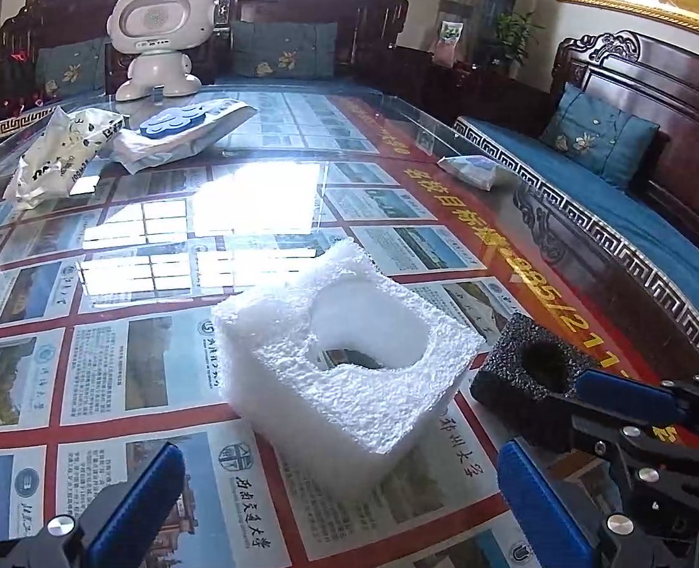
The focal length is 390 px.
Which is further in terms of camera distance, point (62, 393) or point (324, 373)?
point (62, 393)

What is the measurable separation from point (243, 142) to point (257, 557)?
488 millimetres

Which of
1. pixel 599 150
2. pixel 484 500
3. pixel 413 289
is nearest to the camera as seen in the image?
pixel 484 500

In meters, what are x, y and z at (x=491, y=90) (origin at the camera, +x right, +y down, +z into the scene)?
(0.577, -0.809, 1.377)

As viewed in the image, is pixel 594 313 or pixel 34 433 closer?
pixel 34 433

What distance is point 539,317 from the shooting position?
270 mm

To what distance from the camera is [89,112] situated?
0.342 metres

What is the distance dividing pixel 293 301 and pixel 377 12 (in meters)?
2.115

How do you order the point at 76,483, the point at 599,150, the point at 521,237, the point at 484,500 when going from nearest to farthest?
the point at 76,483, the point at 484,500, the point at 521,237, the point at 599,150

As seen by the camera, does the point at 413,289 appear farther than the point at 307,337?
Yes

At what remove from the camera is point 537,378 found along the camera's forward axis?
0.189m

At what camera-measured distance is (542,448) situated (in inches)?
6.78

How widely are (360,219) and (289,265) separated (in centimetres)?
10.0

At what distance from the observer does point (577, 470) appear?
0.163 metres

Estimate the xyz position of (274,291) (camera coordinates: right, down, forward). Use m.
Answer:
(-0.030, 0.003, 0.155)

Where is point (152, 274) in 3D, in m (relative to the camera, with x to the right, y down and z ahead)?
(-0.133, -0.010, 0.239)

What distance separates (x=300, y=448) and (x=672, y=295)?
0.833 m

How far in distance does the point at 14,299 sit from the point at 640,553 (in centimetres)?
33.2

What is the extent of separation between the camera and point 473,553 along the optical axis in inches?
4.97

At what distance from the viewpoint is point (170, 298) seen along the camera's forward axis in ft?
0.729

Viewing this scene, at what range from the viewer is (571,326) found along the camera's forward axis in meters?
0.268

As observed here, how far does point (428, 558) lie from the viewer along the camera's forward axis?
12.3cm

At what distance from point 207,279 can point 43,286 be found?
12.7 cm
